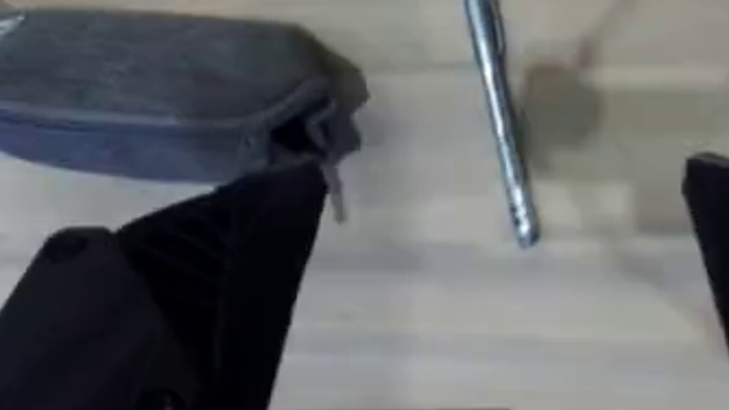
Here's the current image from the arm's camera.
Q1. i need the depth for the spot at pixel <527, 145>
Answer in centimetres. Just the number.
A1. 40.4

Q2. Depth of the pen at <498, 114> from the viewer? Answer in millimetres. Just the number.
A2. 398

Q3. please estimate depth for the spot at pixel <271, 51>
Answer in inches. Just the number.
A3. 15.9

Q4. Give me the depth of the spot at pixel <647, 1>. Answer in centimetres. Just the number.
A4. 36.6

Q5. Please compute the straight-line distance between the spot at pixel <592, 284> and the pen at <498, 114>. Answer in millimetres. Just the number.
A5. 102

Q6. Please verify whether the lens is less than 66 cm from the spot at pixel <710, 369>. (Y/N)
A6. Y

